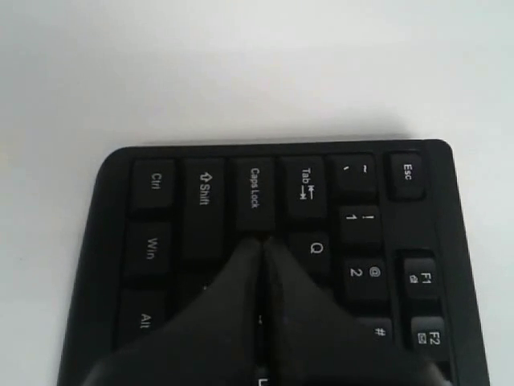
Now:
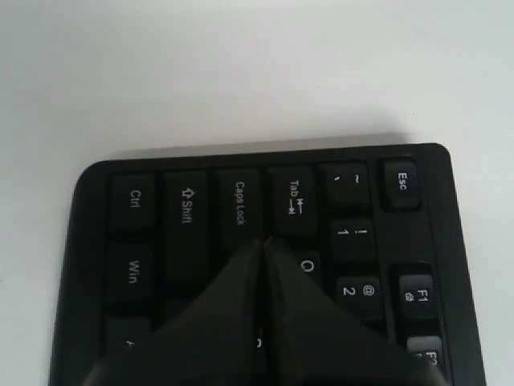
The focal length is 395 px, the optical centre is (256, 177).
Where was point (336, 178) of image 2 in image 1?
[346, 168]
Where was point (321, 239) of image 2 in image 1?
[330, 223]
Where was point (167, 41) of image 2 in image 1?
[188, 43]
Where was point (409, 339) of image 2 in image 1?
[413, 319]
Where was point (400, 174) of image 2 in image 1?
[405, 166]
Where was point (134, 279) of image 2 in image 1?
[152, 255]
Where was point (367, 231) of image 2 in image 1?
[374, 216]
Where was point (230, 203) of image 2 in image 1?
[245, 188]
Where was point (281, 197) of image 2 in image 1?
[293, 184]
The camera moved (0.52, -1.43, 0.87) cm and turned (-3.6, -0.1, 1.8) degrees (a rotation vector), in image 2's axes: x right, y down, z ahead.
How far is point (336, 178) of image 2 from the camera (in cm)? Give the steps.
In image 1: (346, 168)
Lens distortion: small
With the camera's turn undone = (346, 168) rotated by (3.6, 0.1, -1.8) degrees = (346, 140)
Disparity in y = 140 - 178 = -38 px
Pixels from centre = 140 - 177 = -37 px
Depth = (focal length · move down - pixels from centre · move ahead) / disparity = (395 · (-1.43) - (-37) · 0.87) / (-38) = (-564.85 - (-32.19)) / (-38) = -532.66 / (-38) = 14.0 cm
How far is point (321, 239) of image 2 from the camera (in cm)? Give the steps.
In image 1: (330, 223)
Lens distortion: small
With the camera's turn undone = (330, 223) rotated by (3.6, 0.1, -1.8) degrees = (331, 196)
Disparity in y = 196 - 239 = -43 px
Pixels from centre = 196 - 177 = 19 px
Depth = (focal length · move down - pixels from centre · move ahead) / disparity = (395 · (-1.43) - 19 · 0.87) / (-43) = (-564.85 - 16.53) / (-43) = -581.38 / (-43) = 13.5 cm
